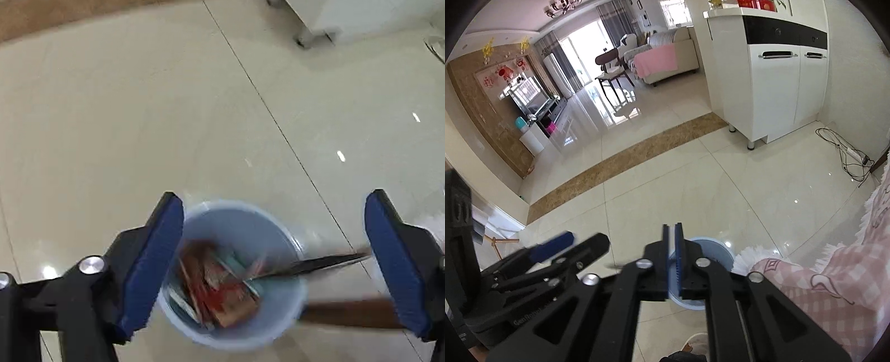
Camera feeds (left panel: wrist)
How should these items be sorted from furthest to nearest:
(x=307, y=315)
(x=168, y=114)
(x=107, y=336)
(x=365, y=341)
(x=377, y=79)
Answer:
1. (x=377, y=79)
2. (x=168, y=114)
3. (x=365, y=341)
4. (x=307, y=315)
5. (x=107, y=336)

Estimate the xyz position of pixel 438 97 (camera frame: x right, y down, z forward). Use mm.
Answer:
(849, -301, 1139)

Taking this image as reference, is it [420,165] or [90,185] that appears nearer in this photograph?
[90,185]

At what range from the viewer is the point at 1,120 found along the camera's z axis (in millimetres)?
800

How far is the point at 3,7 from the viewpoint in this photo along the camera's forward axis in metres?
0.942

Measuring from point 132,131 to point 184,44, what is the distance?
347 millimetres

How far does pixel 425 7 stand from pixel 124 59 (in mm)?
1231

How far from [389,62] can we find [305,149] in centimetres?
59.2

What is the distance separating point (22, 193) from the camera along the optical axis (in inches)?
29.45

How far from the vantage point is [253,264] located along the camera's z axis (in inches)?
28.21

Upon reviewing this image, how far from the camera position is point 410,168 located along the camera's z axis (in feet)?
3.223

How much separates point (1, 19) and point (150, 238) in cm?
123.4

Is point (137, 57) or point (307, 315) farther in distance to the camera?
point (137, 57)

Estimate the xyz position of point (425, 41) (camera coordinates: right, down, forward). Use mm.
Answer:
(918, -610, 1275)

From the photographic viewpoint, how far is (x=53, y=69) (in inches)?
34.99

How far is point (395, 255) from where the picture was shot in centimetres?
8.8

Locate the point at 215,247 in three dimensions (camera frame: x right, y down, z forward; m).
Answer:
(-0.017, 0.144, 0.738)

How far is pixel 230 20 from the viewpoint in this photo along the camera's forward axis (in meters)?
1.088

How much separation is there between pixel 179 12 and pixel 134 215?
697 mm

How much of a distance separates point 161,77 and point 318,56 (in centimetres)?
54.6

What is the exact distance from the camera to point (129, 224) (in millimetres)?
778

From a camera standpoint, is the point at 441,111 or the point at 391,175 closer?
the point at 391,175

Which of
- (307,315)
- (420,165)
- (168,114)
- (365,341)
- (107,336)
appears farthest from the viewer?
(420,165)
